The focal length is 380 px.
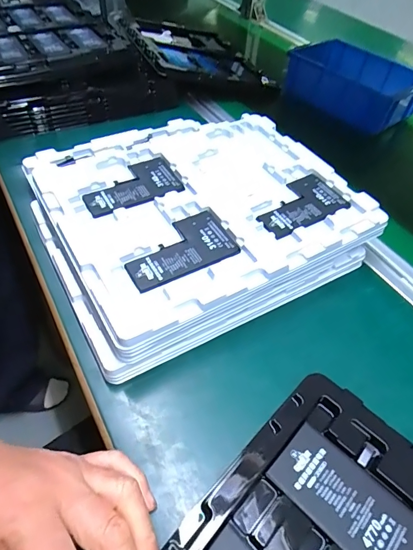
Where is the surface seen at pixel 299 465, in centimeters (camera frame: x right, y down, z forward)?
(6.4, 13.1, 25.7)

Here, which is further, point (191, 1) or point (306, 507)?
point (191, 1)

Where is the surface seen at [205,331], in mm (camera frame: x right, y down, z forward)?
(-1, 47, 313)

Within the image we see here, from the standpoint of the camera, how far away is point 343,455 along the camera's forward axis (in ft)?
0.871

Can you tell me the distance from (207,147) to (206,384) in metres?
0.261

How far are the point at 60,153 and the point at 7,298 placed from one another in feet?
1.492

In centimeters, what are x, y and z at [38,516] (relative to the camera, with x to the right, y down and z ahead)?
(-8.5, 12.2, 18.9)

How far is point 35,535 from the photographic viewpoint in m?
0.185

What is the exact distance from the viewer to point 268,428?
0.913ft

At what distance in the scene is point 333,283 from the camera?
1.236 ft

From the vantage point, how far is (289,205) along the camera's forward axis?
366 millimetres

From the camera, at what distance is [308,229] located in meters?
0.347

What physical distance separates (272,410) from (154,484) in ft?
0.327

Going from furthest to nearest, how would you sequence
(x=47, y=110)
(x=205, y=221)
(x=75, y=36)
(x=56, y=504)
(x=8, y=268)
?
(x=8, y=268)
(x=75, y=36)
(x=47, y=110)
(x=205, y=221)
(x=56, y=504)

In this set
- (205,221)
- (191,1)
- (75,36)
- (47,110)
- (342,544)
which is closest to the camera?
(342,544)

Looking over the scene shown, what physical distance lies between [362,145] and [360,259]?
308 millimetres

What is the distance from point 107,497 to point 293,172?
33.5 cm

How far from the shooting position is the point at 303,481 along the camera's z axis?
25.2cm

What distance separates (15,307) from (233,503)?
0.685 meters

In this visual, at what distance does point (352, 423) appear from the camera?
0.902ft

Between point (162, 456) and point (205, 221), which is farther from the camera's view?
point (205, 221)

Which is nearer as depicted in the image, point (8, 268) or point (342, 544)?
point (342, 544)

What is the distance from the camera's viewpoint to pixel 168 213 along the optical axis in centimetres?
35.0
